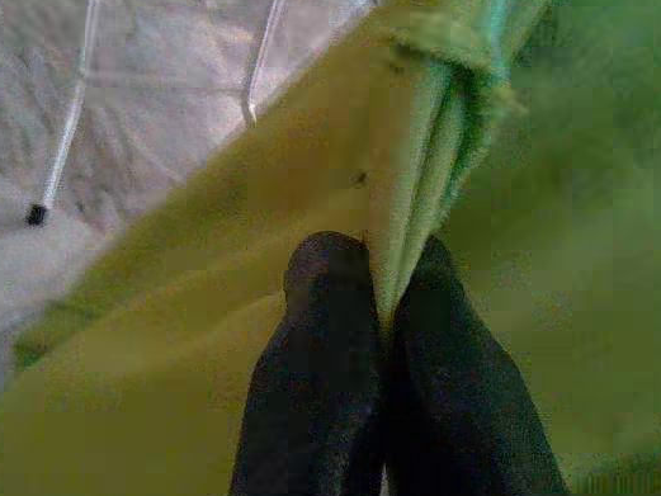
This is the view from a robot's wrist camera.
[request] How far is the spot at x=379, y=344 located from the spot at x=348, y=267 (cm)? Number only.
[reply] 1.1
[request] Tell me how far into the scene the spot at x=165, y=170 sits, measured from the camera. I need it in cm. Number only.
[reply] 100.1
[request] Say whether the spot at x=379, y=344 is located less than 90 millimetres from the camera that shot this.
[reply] Yes
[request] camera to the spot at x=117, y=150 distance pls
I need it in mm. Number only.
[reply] 955
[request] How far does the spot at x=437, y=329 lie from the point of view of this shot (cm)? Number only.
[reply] 6.4
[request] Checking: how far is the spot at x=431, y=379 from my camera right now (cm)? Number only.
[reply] 6.0
